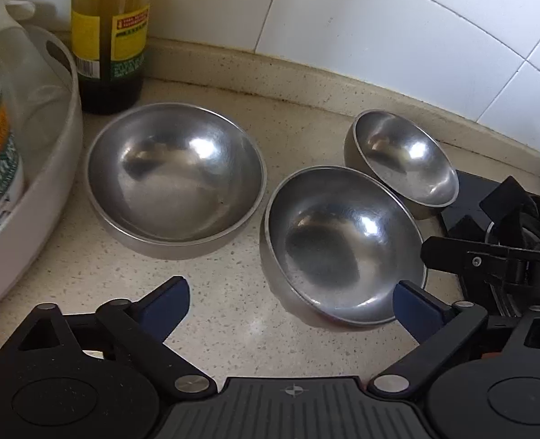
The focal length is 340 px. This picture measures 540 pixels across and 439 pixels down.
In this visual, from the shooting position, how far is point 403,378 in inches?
2.40

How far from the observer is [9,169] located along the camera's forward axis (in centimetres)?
13.3

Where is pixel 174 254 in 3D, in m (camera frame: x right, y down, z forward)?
(-0.053, 0.019, 0.184)

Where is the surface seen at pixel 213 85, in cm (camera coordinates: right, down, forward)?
(-6.1, -13.9, 33.4)

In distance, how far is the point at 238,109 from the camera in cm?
32.9

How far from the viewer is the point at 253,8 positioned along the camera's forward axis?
0.278 metres

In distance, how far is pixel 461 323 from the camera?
0.273 feet

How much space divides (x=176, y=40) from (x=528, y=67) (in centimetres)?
44.0

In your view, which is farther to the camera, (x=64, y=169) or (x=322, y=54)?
(x=322, y=54)

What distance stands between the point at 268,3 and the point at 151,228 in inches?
9.11

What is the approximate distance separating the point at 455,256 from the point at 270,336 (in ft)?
0.412

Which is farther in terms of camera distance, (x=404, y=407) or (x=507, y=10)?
(x=507, y=10)

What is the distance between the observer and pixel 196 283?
22.1cm

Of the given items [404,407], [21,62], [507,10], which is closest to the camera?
[404,407]

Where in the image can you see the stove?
[521, 212]

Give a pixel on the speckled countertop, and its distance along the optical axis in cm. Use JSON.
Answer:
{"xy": [222, 307], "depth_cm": 21.7}

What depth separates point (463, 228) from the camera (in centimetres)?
32.7

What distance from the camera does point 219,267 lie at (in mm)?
232

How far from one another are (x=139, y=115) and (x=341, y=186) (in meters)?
0.148
